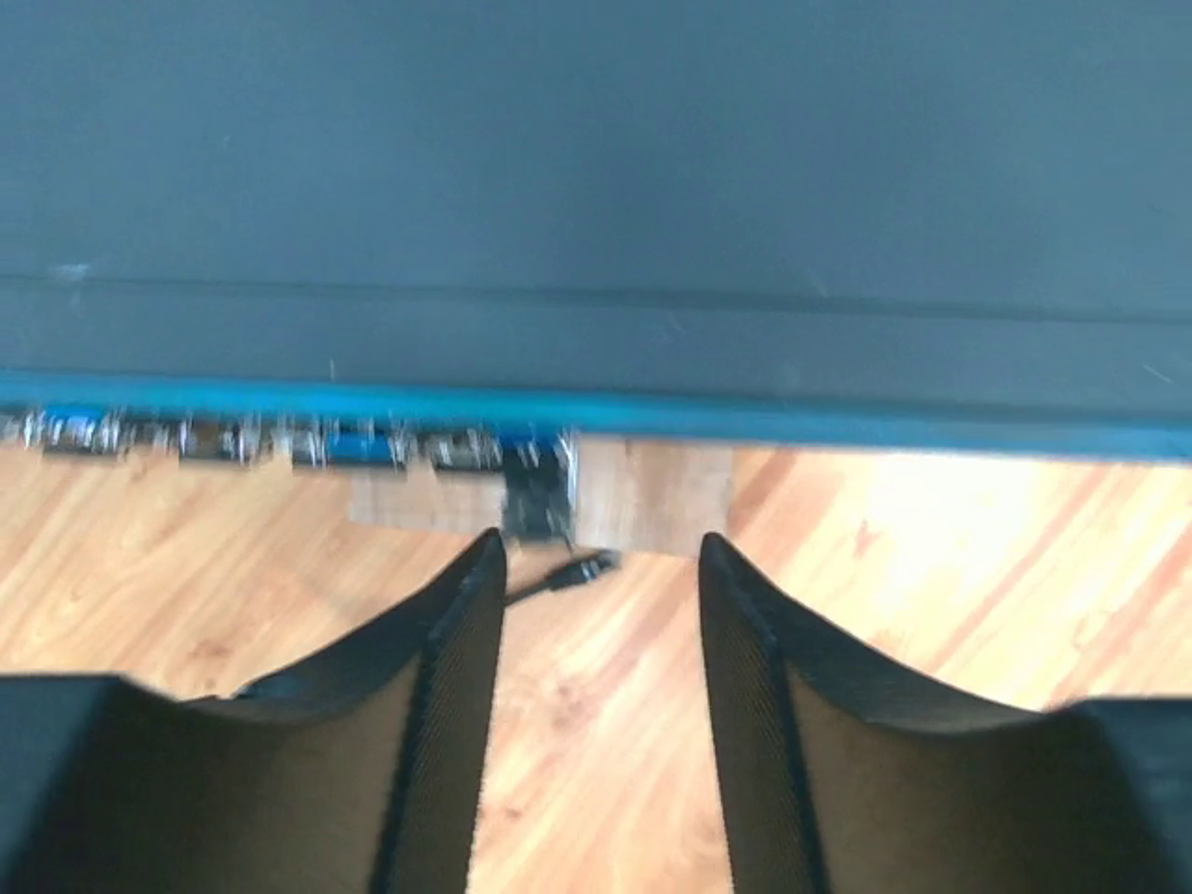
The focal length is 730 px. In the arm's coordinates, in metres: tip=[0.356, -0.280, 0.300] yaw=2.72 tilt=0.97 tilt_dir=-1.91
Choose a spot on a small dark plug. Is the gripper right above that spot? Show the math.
Small dark plug: at (533, 501)
Where the gripper would land: (660, 536)
Offset right in the image ≈ -0.009 m
Offset up in the image ≈ 0.009 m
Image right, in the arm's axes = (cos(yaw), sin(yaw)) = (cos(2.72), sin(2.72)) = (-0.912, 0.409)
Image up, in the arm's axes = (-sin(yaw), cos(yaw)) = (-0.409, -0.912)
Move = offset right * image right + offset up * image up = -0.009 * (-0.912, 0.409) + 0.009 * (-0.409, -0.912) = (0.005, -0.012) m
New position = tip + move = (0.356, -0.280) + (0.005, -0.012) = (0.361, -0.292) m
Length of the move = sqrt(0.005^2 + (-0.012)^2) = 0.013 m
Lined up (within 0.02 m)? 0.013 < 0.02, so yes
